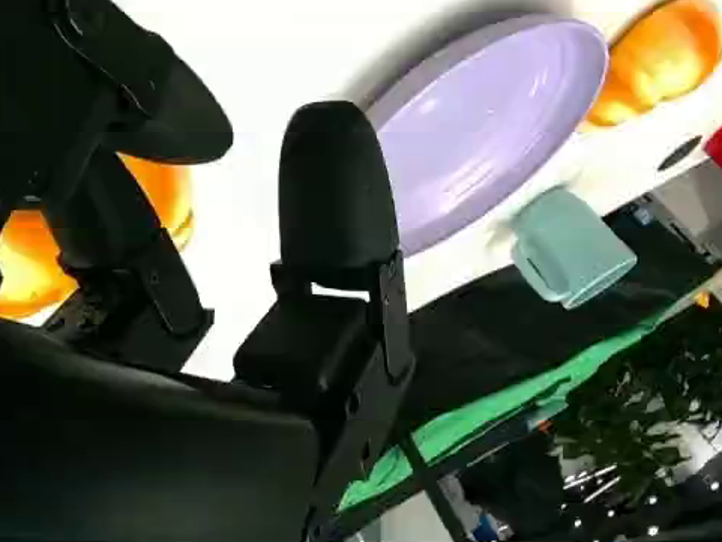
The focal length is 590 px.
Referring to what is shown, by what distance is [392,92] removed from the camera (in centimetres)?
27.0

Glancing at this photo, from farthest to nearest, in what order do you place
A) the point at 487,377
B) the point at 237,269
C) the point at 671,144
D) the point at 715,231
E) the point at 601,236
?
the point at 715,231 → the point at 487,377 → the point at 671,144 → the point at 601,236 → the point at 237,269

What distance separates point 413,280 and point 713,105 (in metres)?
0.351

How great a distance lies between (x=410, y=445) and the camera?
932 millimetres

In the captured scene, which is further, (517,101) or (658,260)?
(658,260)

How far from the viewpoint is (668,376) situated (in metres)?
3.835

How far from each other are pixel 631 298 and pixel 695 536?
16.966ft

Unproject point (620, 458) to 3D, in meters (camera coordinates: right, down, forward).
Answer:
(1.720, 1.250, 3.954)

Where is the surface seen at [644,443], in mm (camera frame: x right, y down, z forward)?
(1876, 1148, 3955)

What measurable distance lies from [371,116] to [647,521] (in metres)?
6.149

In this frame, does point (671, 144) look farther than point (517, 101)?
Yes

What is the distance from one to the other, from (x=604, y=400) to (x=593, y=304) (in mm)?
3256

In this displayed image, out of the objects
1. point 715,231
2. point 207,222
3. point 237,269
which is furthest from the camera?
point 715,231

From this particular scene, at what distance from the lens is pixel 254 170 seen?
284 millimetres

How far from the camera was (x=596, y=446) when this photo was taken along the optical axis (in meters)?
3.962

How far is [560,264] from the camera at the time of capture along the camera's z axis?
1.754 feet

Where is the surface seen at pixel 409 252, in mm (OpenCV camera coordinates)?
(33, -13, 419)

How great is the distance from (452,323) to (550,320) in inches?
6.93

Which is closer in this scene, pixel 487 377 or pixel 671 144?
pixel 671 144

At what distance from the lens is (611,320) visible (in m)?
1.063

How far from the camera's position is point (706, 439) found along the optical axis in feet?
14.669

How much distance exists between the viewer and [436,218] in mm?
424

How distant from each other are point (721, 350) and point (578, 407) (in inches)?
36.10
